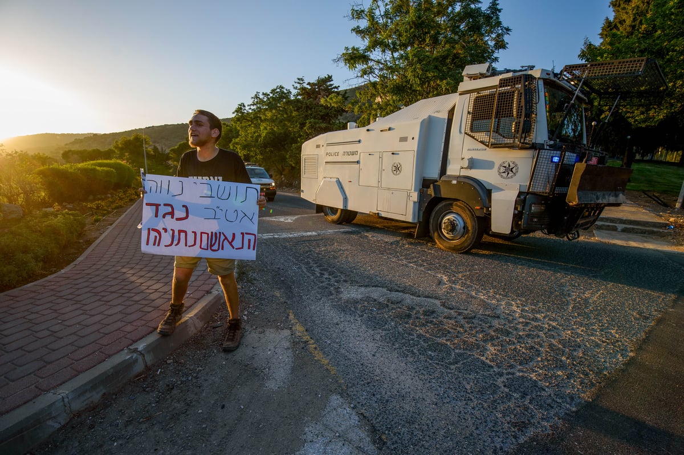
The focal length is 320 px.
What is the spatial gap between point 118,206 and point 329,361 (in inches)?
474

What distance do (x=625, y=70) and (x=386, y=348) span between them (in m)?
5.61

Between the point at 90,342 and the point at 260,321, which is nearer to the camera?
the point at 90,342

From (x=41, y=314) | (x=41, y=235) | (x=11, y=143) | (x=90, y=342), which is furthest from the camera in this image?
(x=11, y=143)

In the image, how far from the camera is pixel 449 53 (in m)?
12.5

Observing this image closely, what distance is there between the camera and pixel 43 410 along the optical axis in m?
1.98

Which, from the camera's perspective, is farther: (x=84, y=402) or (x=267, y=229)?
(x=267, y=229)

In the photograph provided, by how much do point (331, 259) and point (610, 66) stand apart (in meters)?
5.44

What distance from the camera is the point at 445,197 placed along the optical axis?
20.3 ft

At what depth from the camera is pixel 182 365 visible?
2693 millimetres

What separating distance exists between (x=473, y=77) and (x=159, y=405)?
6.71m

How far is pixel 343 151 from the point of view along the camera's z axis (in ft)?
27.4

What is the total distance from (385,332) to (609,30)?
3498 centimetres

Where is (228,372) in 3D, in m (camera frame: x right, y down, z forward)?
(-0.94, 1.19, 2.60)

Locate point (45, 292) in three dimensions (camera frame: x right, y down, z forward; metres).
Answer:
(-3.51, 0.77, 3.74)

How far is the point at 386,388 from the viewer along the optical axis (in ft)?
7.98

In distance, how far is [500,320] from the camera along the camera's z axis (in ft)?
11.6

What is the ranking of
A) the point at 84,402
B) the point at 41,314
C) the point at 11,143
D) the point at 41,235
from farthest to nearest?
the point at 11,143
the point at 41,235
the point at 41,314
the point at 84,402

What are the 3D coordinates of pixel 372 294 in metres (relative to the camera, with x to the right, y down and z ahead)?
(0.40, 0.89, 4.19)

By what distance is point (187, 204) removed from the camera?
2980 millimetres

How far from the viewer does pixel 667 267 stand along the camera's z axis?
565 cm

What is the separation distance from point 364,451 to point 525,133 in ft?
16.0

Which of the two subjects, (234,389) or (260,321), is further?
(260,321)
